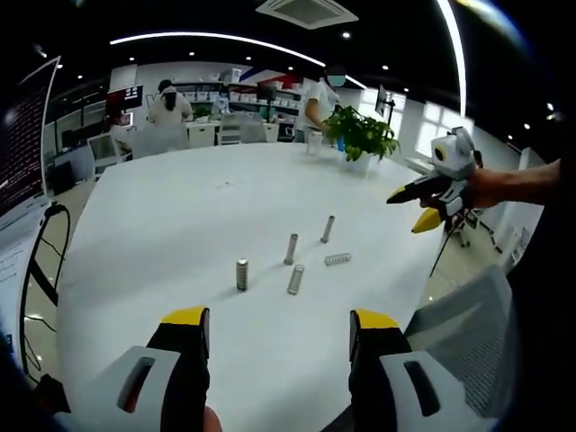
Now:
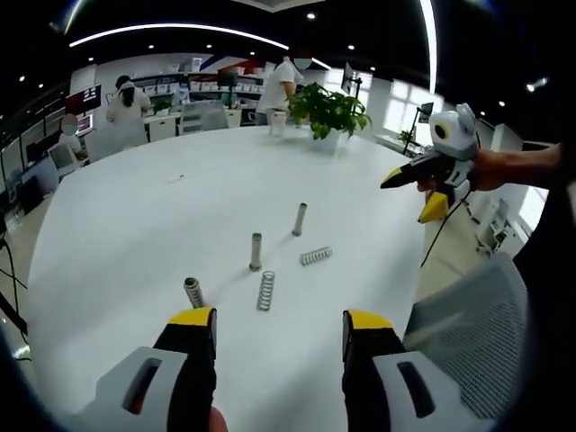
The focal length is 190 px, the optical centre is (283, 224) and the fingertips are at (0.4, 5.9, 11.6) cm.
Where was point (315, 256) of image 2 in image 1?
[337, 259]
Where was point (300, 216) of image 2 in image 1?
[328, 227]
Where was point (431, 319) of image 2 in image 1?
[432, 322]
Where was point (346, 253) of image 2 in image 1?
[364, 259]
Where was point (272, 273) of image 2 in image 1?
[302, 267]
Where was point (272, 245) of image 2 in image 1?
[303, 247]
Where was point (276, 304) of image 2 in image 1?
[303, 295]
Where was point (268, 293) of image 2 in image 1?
[297, 284]
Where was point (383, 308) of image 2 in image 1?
[390, 307]
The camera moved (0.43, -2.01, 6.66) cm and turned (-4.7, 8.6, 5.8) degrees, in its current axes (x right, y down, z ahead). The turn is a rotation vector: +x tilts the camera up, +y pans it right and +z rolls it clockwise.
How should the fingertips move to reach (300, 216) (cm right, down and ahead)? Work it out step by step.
Same point in image 1: (328, 227)
Lens distortion: small
Corrected for the turn = (328, 227) rotated by (4.7, -8.6, -5.8) degrees = (298, 208)
Parallax in y = 208 - 216 = -8 px, too small to triangulate
Depth by eye ≈ 30.2 cm
Right of the camera = (x - centre x) × depth / focal length = (300 - 283) × 30.2 / 190 = 2.7 cm
Down from the camera = (y - centre y) × depth / focal length = (216 - 224) × 30.2 / 190 = -1.3 cm
Offset = (right, down, depth) - fingertips = (2.7, -1.3, 30.2) - (0.4, 5.9, 11.6) = (2.3, -7.2, 18.6) cm
Would the fingertips close on that exact spot? no
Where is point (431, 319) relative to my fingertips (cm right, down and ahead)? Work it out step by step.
Same point in image 1: (432, 322)
Lens distortion: too large to triangulate
Depth by eye ≈ 18.5 cm
Right of the camera ≈ 21.3 cm
Down from the camera ≈ 13.5 cm
Offset = (right, down, depth) - fingertips = (21.3, 13.5, 18.5) - (0.4, 5.9, 11.6) = (20.9, 7.6, 6.9) cm
Would the fingertips close on that exact spot? no
